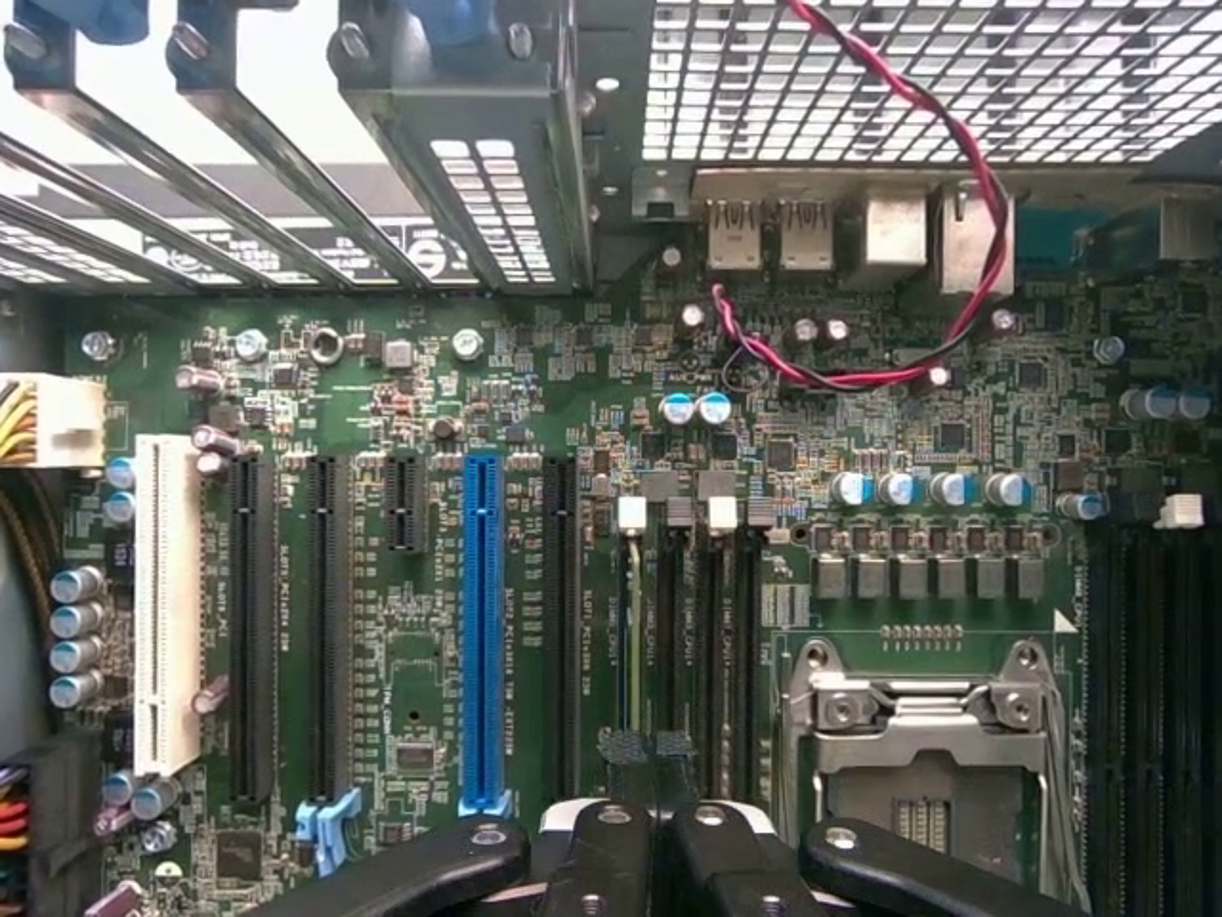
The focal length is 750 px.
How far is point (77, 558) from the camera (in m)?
0.204
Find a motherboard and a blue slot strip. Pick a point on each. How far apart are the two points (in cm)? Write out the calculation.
Motherboard: at (485, 549), depth ≈ 19.5 cm
Blue slot strip: at (485, 793), depth ≈ 19.6 cm
Offset in the image plane ≈ 6.4 cm
Depth offset = 19.6 − 19.5 = 0.1 cm
Total distance = √(offset in the image plane² + depth offset²) = √(6.4² + 0.1²) = 6.4 cm
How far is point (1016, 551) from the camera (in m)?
0.202
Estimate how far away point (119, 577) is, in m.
0.203
